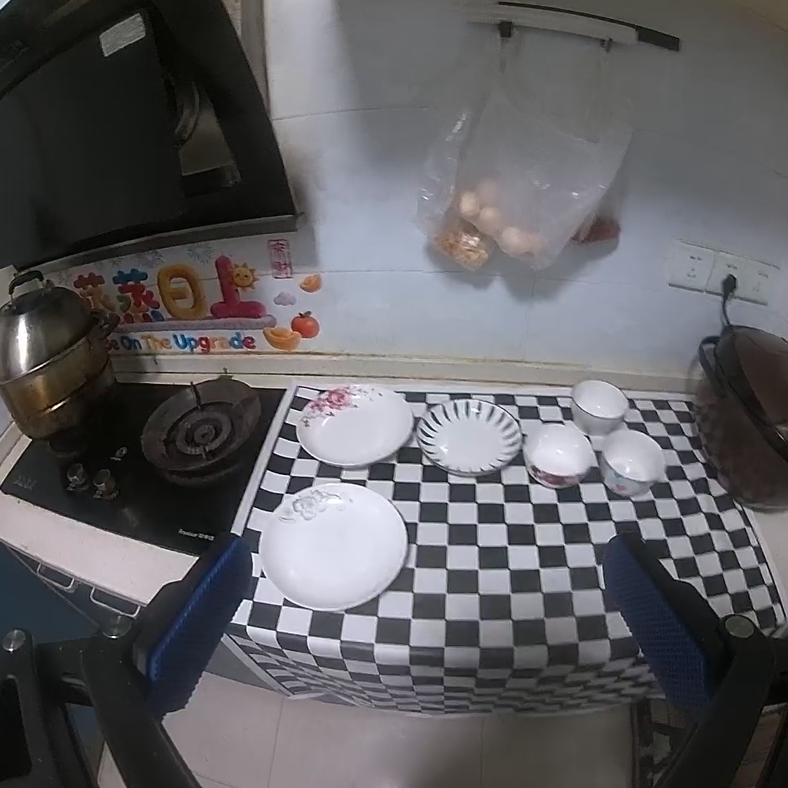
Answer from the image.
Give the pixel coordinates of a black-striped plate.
column 470, row 438
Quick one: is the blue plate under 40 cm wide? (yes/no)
I don't see a blue plate.
